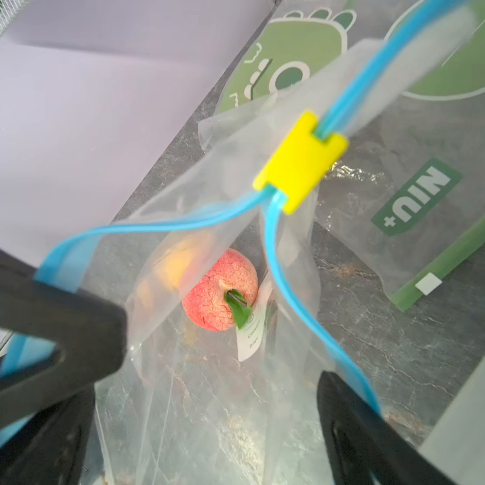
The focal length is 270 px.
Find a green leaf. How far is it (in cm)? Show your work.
Position in the image: (240, 308)
Edges: (231, 289), (246, 322)
Size in pixels = √((246 − 231)² + (322 − 289)²) = 36 px
Real size ≈ 3.9 cm
Depth = focal length × real size ÷ size in pixels = 270 × 3.9 ÷ 36 = 29.2 cm
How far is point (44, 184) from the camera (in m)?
0.519
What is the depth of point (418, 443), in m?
0.191
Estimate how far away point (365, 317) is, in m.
0.238
